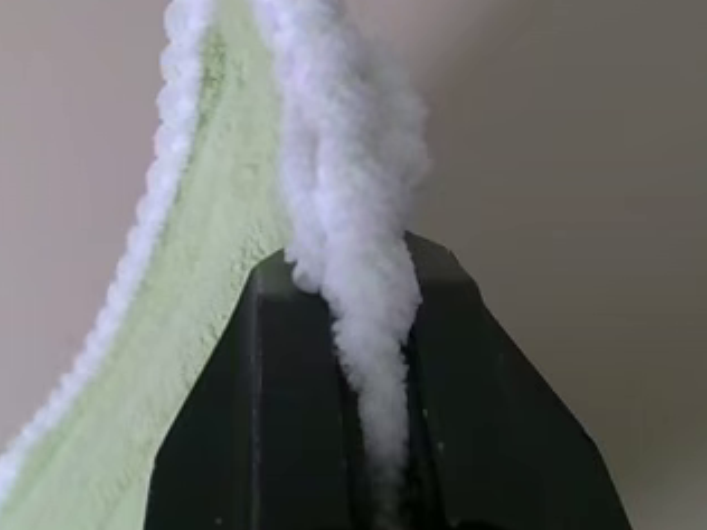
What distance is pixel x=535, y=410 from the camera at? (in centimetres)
6.8 cm, roughly.
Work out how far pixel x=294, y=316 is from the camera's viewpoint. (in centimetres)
7.1 cm.
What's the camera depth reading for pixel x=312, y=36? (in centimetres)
8.4 cm, roughly.
